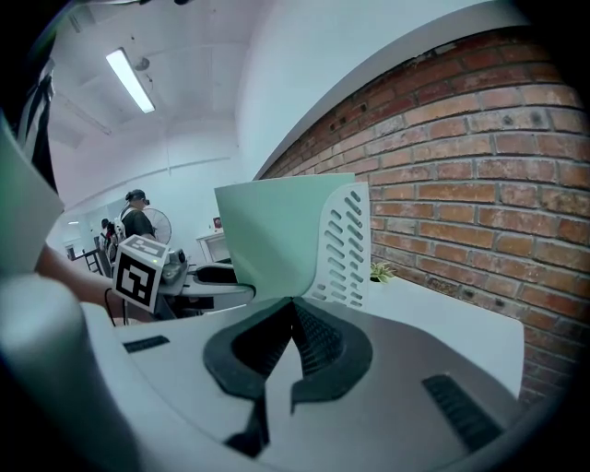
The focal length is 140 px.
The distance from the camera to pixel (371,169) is 0.479 metres.
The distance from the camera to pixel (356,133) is 0.484 metres.
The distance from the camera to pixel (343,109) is 0.487 metres.
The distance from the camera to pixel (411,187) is 0.360 metres.
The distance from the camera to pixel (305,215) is 0.213 metres.
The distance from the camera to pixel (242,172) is 2.636 metres.
